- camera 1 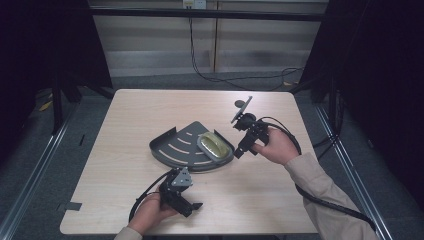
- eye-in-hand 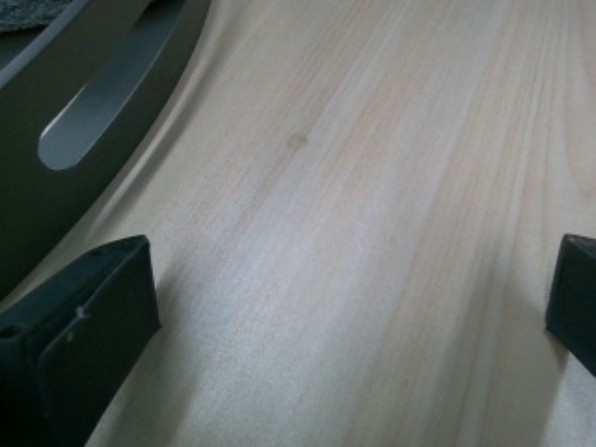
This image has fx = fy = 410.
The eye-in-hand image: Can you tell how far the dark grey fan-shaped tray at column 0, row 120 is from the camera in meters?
0.080 m
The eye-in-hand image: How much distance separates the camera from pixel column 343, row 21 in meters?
0.145 m
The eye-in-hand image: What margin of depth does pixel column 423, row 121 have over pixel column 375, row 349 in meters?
0.030 m
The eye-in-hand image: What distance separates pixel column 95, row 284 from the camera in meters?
0.064 m
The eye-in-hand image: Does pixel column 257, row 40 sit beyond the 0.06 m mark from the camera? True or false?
true
